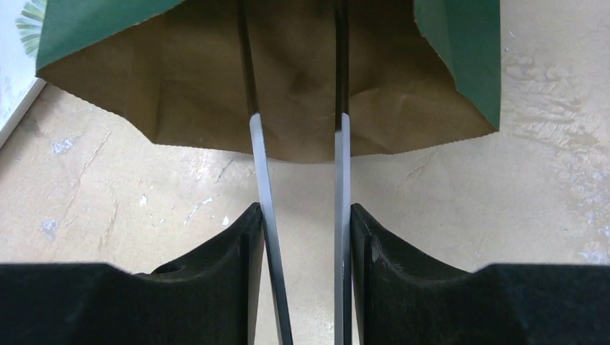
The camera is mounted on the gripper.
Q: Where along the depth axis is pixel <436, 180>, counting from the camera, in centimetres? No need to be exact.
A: 23 cm.
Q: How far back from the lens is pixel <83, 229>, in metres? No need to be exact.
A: 0.25 m.
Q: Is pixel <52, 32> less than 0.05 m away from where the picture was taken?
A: No.
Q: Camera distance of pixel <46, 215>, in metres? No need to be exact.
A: 0.26 m.
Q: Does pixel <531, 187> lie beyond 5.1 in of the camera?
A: Yes.
